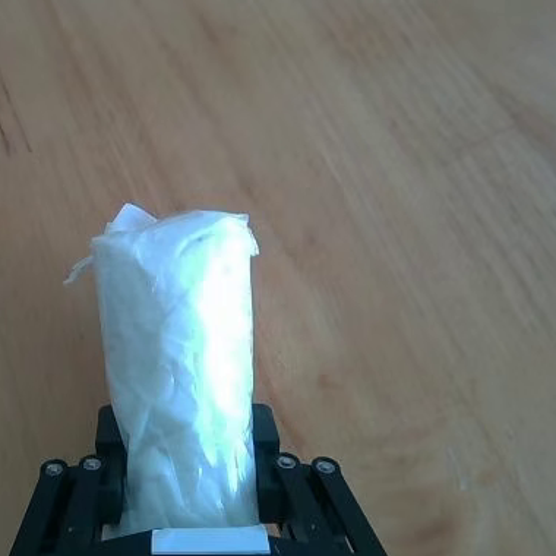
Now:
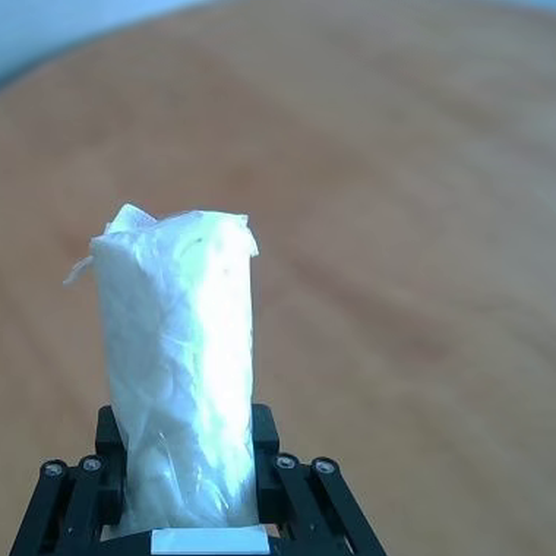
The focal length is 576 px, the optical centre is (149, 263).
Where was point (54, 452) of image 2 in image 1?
hidden
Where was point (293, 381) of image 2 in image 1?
[488, 256]
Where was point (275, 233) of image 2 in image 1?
[492, 61]
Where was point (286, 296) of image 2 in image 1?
[494, 146]
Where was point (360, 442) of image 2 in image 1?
out of view
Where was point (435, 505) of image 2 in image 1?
out of view
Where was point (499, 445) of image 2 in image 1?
out of view
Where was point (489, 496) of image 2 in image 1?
out of view
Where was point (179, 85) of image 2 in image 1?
out of view
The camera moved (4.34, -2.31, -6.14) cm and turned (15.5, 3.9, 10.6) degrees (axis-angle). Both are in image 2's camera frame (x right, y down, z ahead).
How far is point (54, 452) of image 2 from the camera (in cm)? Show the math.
Match in image 1: hidden, so can't triangulate
Depth by eye ≈ 26.6 cm
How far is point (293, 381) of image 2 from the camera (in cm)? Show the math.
Match in image 1: (488, 256)
Lens distortion: small
Without the rotation = (488, 256) rotated by (-15.5, -3.9, -10.6) degrees = (450, 353)
Shift in x = 450 - 293 = 157 px
Pixels from centre = 450 - 149 = 301 px
Depth = (focal length · move right - pixels from centre · move ahead) / shift = (576 · 4.34 - 301 · (-6.14)) / 157 = (2499.84 - (-1848.14)) / 157 = 4347.98 / 157 = 27.7 cm
